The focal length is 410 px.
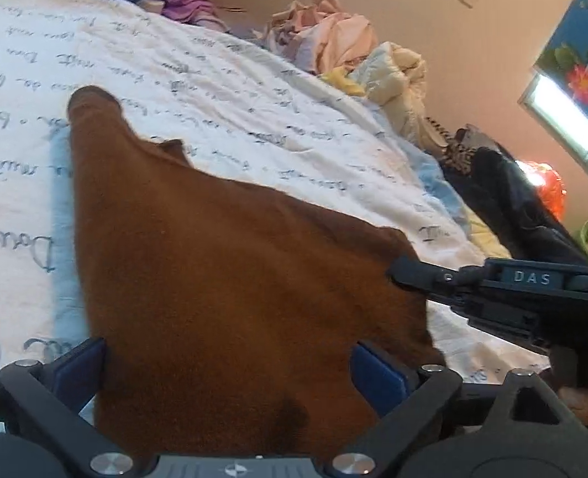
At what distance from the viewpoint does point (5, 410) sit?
72 mm

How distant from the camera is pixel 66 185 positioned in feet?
0.76

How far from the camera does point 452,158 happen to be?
101.4 centimetres

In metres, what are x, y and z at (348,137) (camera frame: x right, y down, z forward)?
(0.077, -0.139, 0.557)

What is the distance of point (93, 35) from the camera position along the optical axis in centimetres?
42.6

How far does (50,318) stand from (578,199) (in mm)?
2552

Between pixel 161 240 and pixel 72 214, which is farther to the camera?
pixel 72 214

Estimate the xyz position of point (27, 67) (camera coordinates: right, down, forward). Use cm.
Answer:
(-24.7, -16.8, 30.9)

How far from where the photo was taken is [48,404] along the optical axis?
0.07 metres

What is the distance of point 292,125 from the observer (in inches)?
20.96

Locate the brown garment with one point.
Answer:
[217, 286]

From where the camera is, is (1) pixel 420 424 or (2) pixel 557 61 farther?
(2) pixel 557 61

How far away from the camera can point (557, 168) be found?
1950 mm

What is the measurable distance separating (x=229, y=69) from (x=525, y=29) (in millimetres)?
1947

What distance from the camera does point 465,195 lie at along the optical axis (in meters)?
0.78

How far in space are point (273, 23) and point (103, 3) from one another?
73.6 centimetres

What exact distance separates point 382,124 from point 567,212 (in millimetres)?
1927

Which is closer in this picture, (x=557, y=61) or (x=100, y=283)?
(x=100, y=283)
